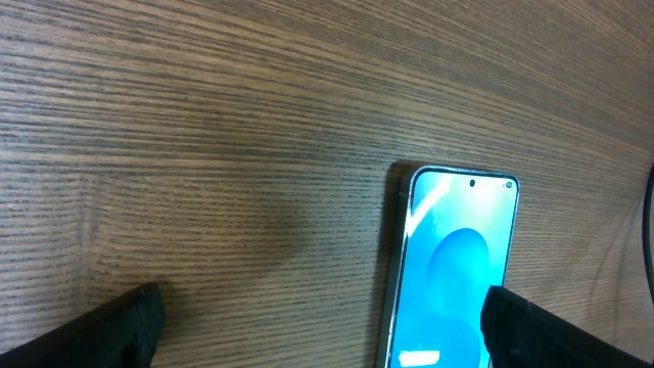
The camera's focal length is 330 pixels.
(1) From fingertips to the phone, what's the distance? Measure in meters. Leave out the unit.
Solution: 0.081
